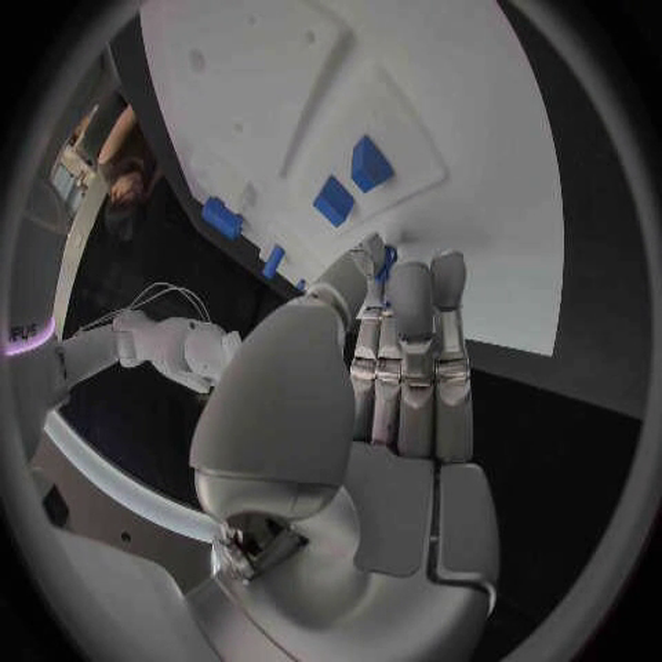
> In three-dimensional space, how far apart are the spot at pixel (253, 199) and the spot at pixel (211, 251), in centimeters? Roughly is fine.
Around 113 cm
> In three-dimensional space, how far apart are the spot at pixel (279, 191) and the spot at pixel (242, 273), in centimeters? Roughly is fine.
Around 120 cm
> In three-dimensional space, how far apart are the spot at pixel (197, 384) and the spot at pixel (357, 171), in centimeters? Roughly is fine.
Around 41 cm
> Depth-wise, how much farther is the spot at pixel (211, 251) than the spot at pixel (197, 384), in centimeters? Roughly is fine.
Around 71 cm
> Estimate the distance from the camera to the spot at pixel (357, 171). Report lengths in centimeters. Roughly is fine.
Around 8 cm
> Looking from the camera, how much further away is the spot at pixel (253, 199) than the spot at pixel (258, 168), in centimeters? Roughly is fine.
Around 6 cm
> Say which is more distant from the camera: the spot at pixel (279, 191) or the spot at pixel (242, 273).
The spot at pixel (242, 273)
